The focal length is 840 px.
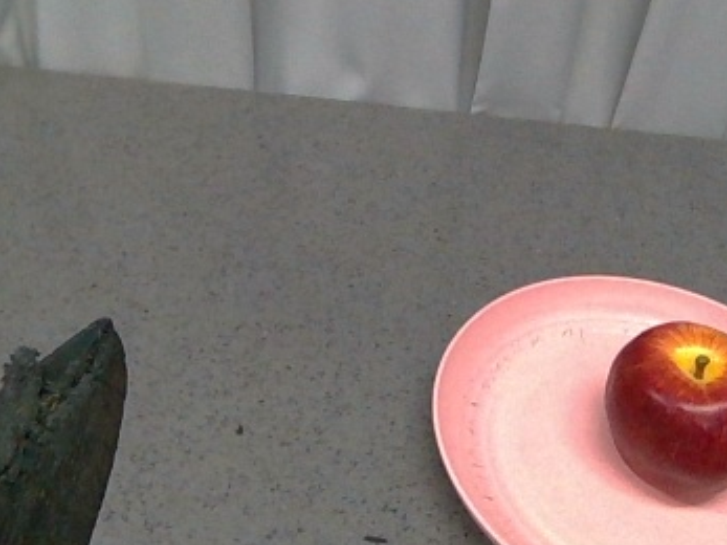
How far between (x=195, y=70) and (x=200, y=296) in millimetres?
303

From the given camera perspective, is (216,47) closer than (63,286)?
No

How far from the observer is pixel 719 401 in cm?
38.4

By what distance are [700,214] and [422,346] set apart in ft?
0.89

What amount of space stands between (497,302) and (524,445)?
0.293ft

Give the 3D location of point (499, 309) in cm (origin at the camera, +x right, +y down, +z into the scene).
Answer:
(8.1, 2.1, 49.8)

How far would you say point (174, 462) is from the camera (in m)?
0.44

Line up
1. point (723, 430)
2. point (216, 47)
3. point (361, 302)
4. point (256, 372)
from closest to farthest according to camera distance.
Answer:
point (723, 430)
point (256, 372)
point (361, 302)
point (216, 47)

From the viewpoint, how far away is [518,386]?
47.7cm

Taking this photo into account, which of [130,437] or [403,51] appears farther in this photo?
[403,51]

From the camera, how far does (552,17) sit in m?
0.68

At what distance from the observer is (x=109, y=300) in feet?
1.75

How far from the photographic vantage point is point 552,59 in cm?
70.5

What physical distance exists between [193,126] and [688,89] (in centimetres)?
42.5

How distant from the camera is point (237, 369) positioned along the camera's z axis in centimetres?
49.0

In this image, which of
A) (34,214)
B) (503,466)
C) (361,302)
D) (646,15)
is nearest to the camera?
(503,466)

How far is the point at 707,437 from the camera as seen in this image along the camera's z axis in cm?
38.1

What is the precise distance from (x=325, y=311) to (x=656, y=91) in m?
0.37

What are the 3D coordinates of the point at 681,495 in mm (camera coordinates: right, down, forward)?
(153, 107, 407)

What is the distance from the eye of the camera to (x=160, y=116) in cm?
71.9

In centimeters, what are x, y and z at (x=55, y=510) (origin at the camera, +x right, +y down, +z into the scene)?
(-3.0, 2.3, 8.5)

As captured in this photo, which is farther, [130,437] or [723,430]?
[130,437]

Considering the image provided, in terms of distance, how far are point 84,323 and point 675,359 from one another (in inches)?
13.33
